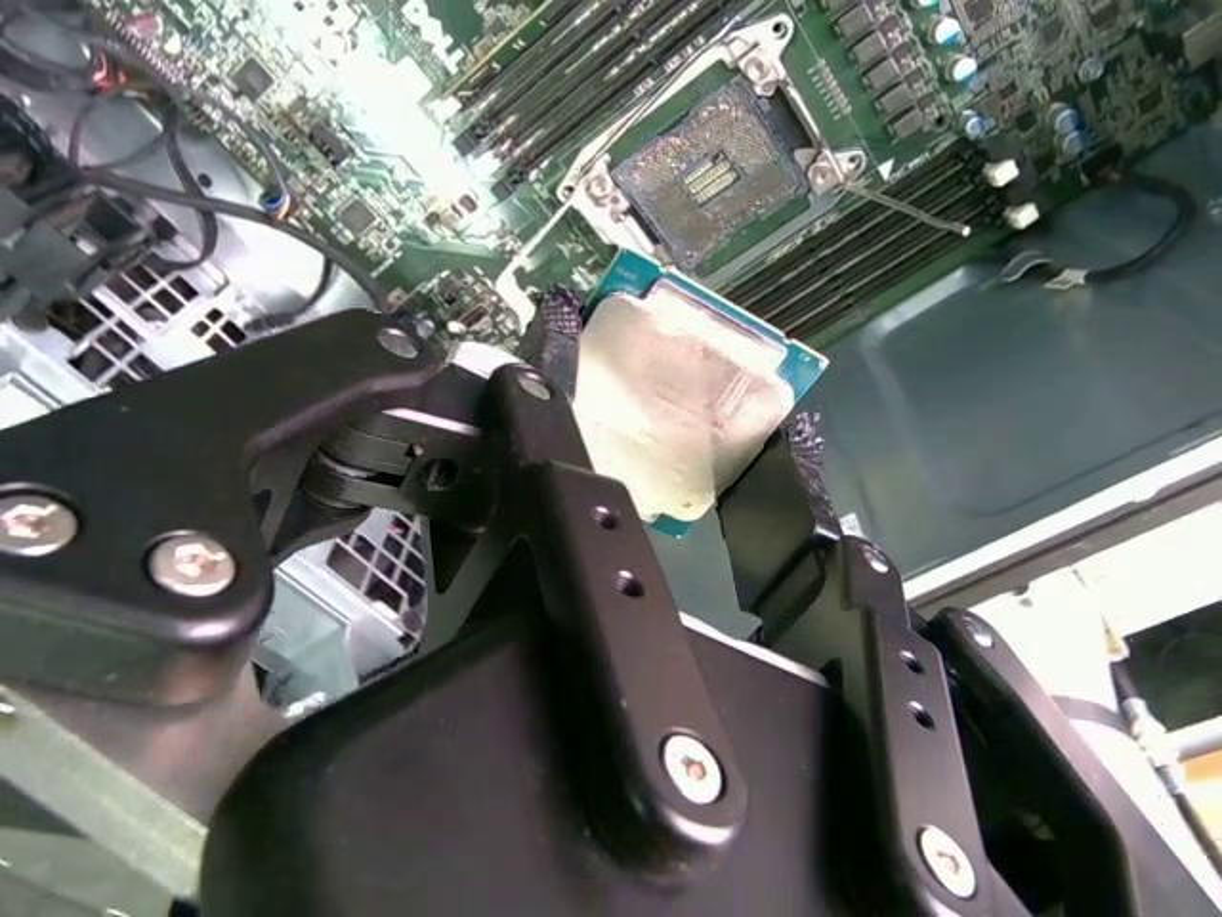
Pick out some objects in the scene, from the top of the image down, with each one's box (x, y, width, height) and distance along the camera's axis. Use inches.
1. green motherboard: [90, 0, 1126, 344], 11.1 in
2. black cable: [65, 88, 113, 82], 10.8 in
3. black cable: [155, 109, 65, 164], 11.5 in
4. black cable: [82, 168, 309, 143], 12.0 in
5. black cable: [1001, 172, 198, 116], 11.0 in
6. black cable: [244, 260, 92, 72], 13.5 in
7. metal server chassis: [0, 311, 1216, 606], 2.6 in

